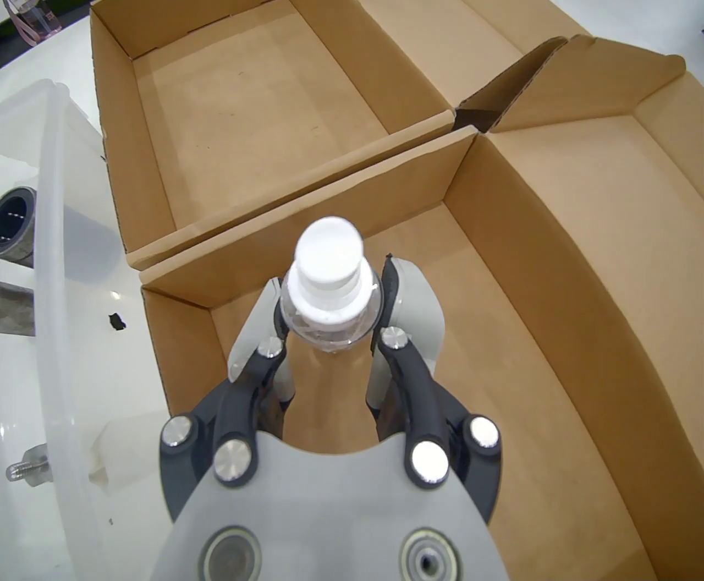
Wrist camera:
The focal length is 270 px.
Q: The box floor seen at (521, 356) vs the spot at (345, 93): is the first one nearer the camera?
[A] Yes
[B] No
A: [A]
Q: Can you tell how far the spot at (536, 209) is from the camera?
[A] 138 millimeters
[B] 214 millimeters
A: [A]
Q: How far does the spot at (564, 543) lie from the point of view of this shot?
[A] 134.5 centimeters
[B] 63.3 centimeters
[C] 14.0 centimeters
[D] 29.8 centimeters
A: [C]
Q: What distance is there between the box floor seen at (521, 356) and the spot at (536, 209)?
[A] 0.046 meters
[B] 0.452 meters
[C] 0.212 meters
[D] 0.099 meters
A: [D]
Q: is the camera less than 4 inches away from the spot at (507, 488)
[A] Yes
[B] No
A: [B]
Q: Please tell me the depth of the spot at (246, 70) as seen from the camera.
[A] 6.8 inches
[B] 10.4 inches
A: [B]
